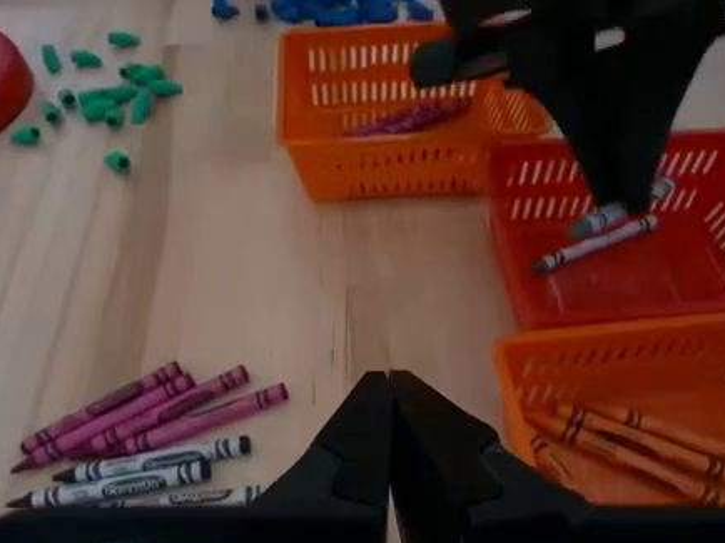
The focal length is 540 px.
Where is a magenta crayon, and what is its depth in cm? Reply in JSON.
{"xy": [234, 376], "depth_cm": 27.6}
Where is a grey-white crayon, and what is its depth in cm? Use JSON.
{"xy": [228, 448], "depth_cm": 25.6}
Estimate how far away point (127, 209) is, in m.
0.349
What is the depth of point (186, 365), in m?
0.287
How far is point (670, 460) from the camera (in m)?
0.245
